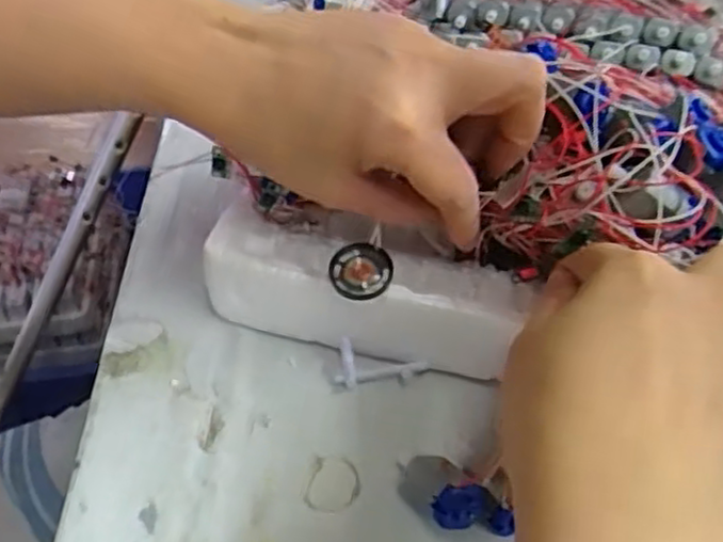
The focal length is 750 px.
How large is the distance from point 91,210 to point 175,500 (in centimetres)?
49.2

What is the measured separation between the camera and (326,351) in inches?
13.25

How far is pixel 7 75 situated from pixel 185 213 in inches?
5.58

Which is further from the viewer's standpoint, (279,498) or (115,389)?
(115,389)

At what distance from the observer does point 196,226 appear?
0.41 meters

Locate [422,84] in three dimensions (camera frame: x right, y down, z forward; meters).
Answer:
(0.021, -0.065, 0.261)

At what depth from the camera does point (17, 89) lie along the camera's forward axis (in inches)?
11.50

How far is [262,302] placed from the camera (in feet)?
1.09

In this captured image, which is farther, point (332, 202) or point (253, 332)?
point (253, 332)

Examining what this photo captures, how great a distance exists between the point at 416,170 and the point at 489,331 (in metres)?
0.07

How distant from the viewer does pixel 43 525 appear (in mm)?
705

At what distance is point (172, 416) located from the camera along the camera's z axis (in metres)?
0.30

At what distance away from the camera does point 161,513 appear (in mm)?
269

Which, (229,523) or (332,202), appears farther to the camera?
(332,202)

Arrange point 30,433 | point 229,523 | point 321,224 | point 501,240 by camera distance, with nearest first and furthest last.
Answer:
point 229,523
point 501,240
point 321,224
point 30,433

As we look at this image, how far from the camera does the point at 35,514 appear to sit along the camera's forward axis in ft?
2.32

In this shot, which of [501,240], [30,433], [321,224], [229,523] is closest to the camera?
[229,523]

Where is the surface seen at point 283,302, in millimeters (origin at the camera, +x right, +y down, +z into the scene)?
(-34, 14, 328)

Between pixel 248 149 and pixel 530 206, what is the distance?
11.2cm

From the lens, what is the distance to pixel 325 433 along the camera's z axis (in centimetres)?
30.0

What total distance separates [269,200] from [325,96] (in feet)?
0.32

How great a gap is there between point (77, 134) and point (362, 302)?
191.4 cm

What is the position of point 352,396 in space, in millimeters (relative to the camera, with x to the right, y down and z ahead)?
(-4, 53, 316)
